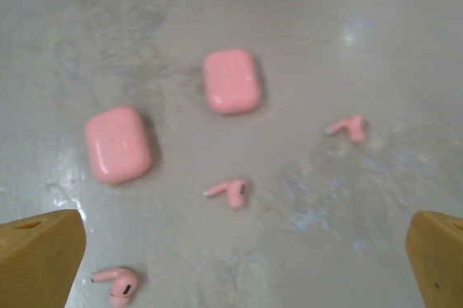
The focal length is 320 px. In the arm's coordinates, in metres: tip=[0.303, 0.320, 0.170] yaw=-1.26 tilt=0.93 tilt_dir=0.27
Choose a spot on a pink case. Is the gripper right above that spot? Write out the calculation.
Pink case: at (119, 154)
Spot straight below the gripper: (232, 251)
Gap right in the picture ≈ -0.087 m
Gap up in the picture ≈ 0.066 m
Picture right, in the arm's axes = (cos(yaw), sin(yaw)) = (cos(-1.26), sin(-1.26)) = (0.306, -0.952)
Picture up, in the arm's axes = (-sin(yaw), cos(yaw)) = (0.952, 0.306)
Move = gap right × picture right + gap up × picture up = -0.087 × (0.306, -0.952) + 0.066 × (0.952, 0.306) = (0.036, 0.103) m
New position = tip + move = (0.303, 0.320) + (0.036, 0.103) = (0.339, 0.423) m
Length of the move = √(0.036² + 0.103²) = 0.109 m
Lined up (within 0.02 m)? 0.109 ≥ 0.02, so no
